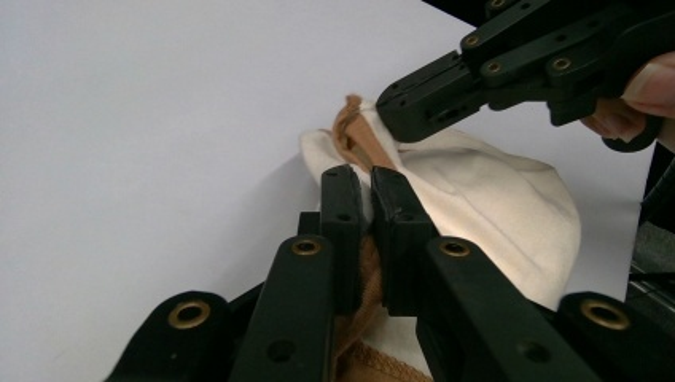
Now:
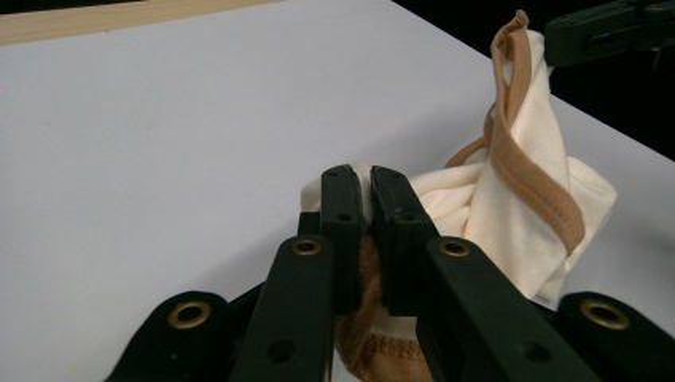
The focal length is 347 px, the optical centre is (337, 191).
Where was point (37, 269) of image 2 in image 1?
out of view
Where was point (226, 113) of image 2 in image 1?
[100, 88]
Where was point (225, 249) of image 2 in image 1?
[87, 253]
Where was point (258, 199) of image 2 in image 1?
[136, 187]
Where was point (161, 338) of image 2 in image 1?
on the gripper
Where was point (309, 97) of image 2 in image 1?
[208, 61]
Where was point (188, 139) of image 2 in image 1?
[45, 123]
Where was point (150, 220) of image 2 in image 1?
out of view
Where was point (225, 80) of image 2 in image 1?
[100, 49]
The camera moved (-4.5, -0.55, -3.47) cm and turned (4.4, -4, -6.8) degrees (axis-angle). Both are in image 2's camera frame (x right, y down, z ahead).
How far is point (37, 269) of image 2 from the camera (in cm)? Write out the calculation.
Match in image 1: out of view, so can't triangulate
Estimated depth ≈ 17.5 cm
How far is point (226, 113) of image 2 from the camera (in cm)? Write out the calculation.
Match in image 1: (100, 88)
Lens distortion: small
Without the rotation = (100, 88) rotated by (-4.4, 4, 6.8) degrees = (150, 96)
Disparity in x = 150 - 226 = -76 px
Pixels from centre = 150 - 337 = -187 px
Depth = (focal length × move right - pixels from centre × move ahead) / disparity = (347 × (-4.5) - (-187) × (-3.47)) / (-76) = (-1561.5 - 648.89) / (-76) = -2210.39 / (-76) = 29.1 cm
